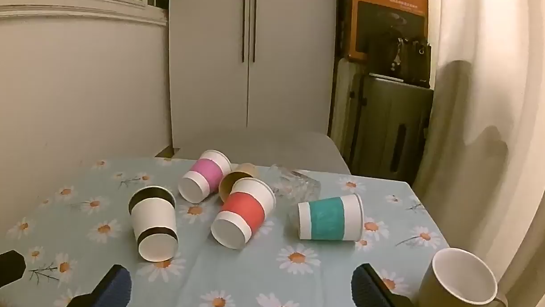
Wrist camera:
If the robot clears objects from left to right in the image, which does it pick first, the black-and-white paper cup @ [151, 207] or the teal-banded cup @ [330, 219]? the black-and-white paper cup
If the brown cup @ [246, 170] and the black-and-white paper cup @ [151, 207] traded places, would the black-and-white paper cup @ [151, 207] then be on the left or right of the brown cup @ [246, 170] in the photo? right
